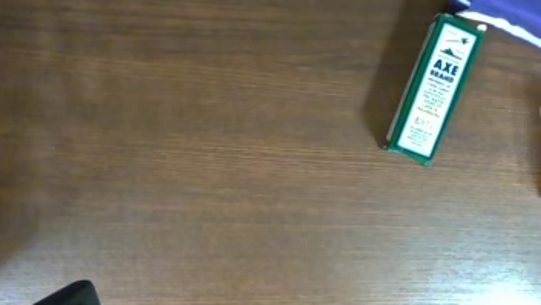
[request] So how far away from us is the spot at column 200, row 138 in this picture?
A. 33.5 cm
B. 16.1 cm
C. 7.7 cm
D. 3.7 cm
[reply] A. 33.5 cm
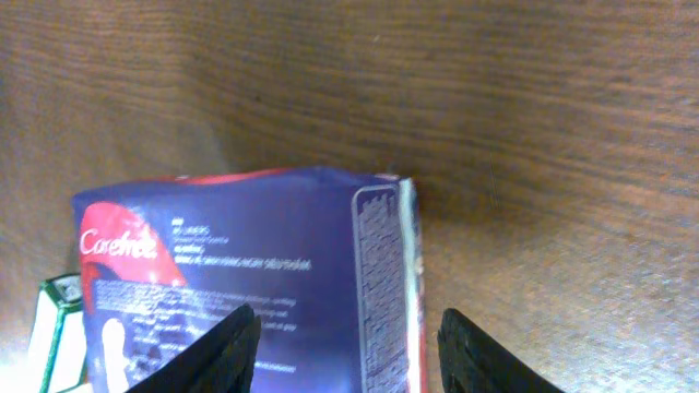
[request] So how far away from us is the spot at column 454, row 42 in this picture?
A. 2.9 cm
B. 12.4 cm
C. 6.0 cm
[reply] B. 12.4 cm
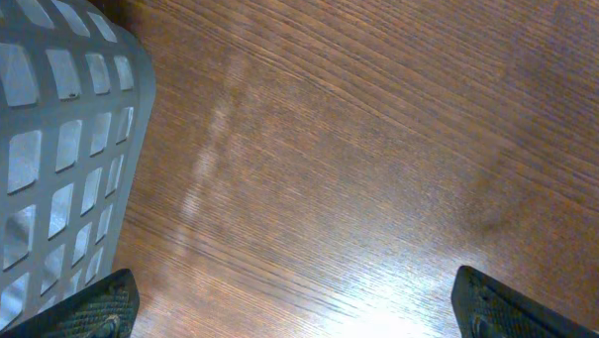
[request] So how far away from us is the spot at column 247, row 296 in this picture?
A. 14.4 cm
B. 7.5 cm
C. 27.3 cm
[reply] C. 27.3 cm
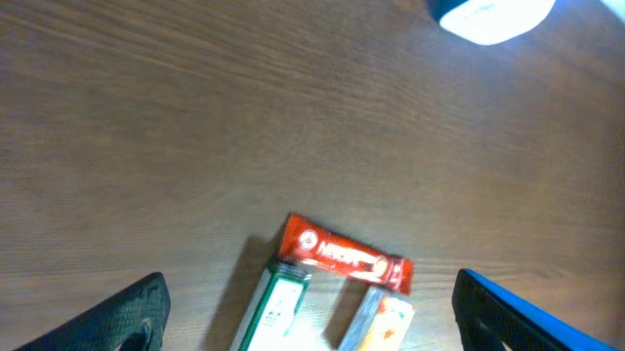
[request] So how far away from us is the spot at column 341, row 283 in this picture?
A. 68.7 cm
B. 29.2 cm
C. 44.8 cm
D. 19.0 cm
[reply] B. 29.2 cm
